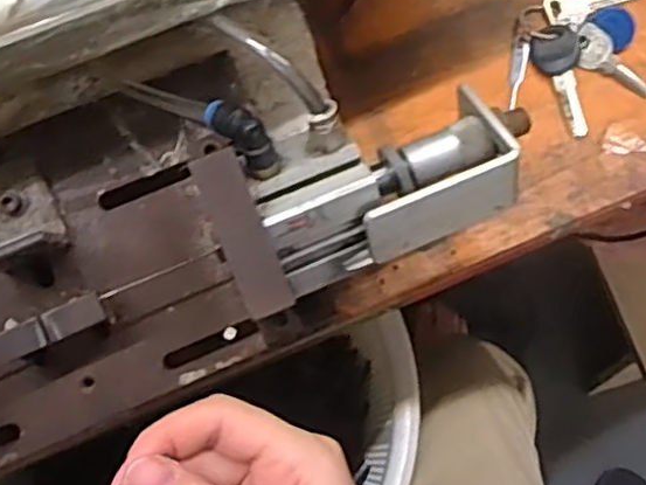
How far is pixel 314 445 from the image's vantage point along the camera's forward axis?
0.922 feet

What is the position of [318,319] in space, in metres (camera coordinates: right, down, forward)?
(-0.002, 0.037, 0.380)

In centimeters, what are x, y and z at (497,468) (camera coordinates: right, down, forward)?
(12.2, 15.5, 54.1)

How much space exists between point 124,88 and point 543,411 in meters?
0.879

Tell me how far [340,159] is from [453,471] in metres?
0.303

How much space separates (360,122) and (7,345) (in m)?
0.215

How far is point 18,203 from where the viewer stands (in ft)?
1.198

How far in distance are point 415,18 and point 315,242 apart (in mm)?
192

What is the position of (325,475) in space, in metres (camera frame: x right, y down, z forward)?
(0.001, 0.081, 0.275)

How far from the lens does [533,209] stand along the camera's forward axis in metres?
0.416

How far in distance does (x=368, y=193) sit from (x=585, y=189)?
0.512ft

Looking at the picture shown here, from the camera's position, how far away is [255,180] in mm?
327

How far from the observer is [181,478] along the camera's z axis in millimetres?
262

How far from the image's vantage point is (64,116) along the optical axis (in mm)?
379

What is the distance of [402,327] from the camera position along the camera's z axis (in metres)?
0.581

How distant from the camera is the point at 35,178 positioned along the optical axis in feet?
1.217

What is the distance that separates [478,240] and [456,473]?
0.684ft

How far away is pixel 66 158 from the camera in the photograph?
0.374 m
